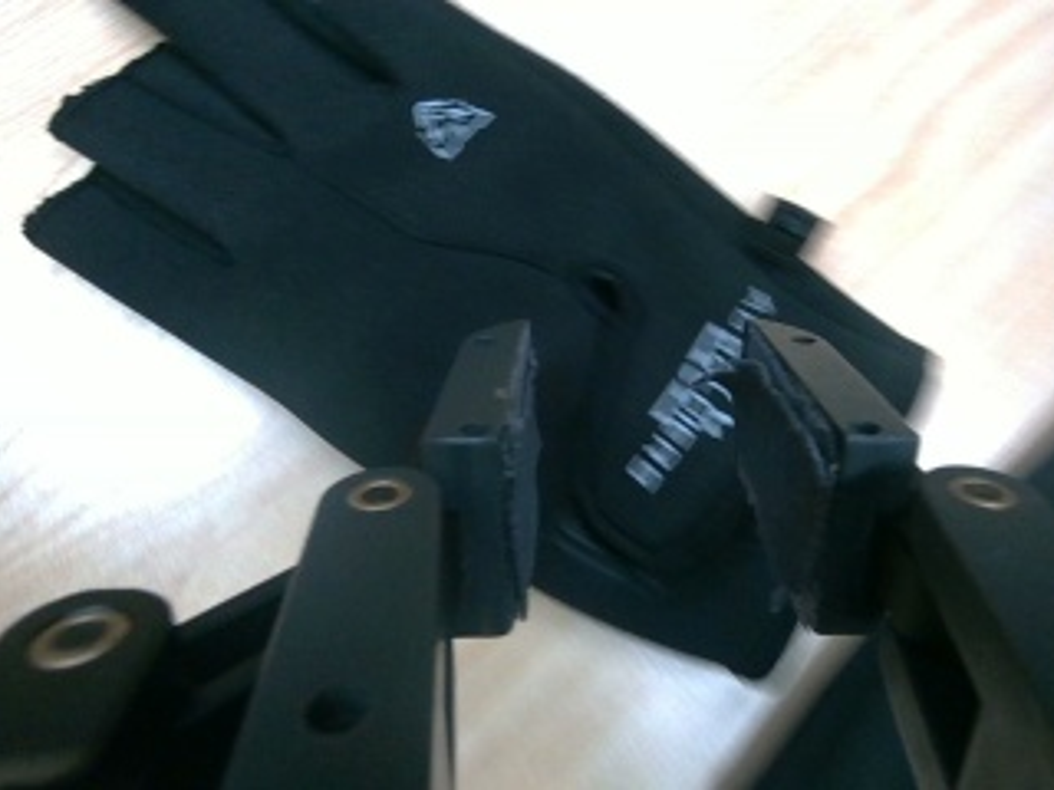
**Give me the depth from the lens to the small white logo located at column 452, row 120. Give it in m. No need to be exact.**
0.16

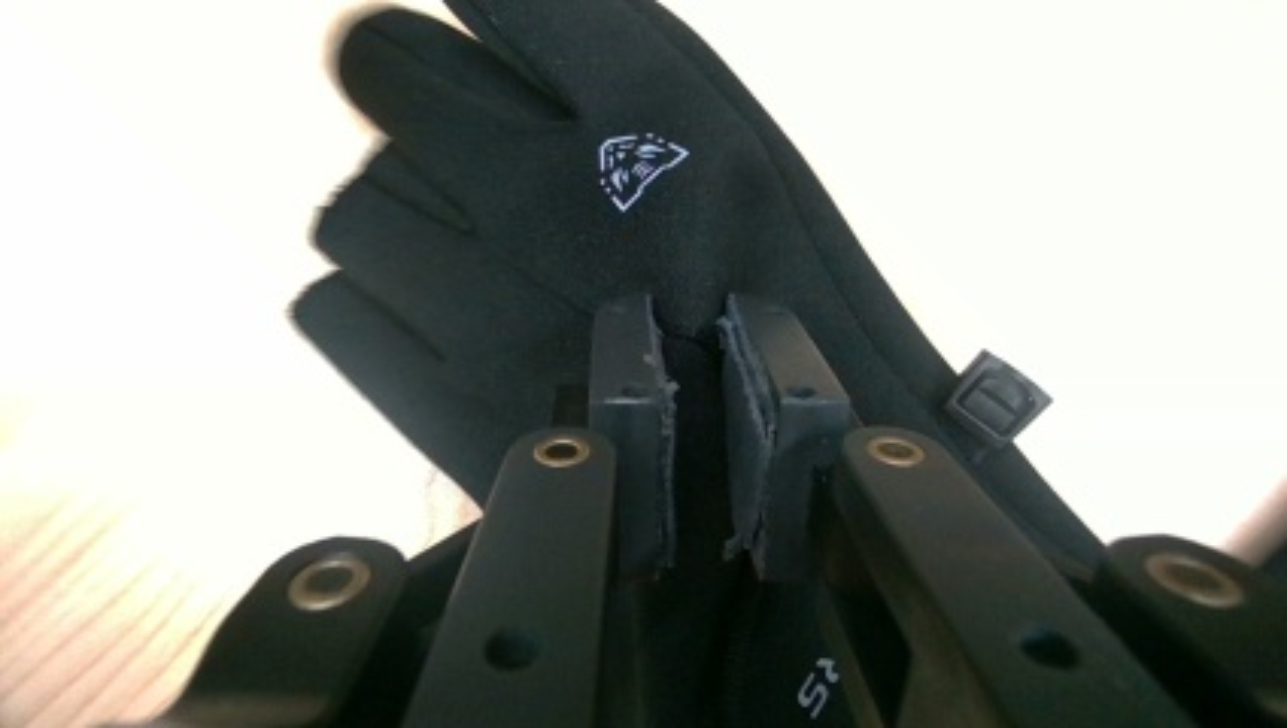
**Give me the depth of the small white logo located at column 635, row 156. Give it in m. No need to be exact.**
0.12

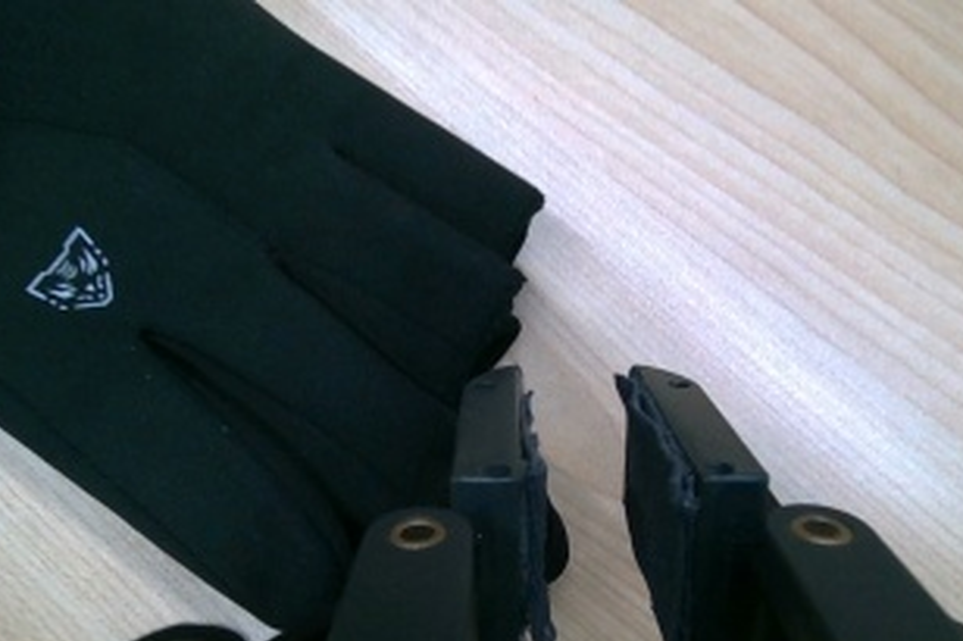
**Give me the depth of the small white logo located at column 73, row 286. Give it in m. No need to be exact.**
0.13

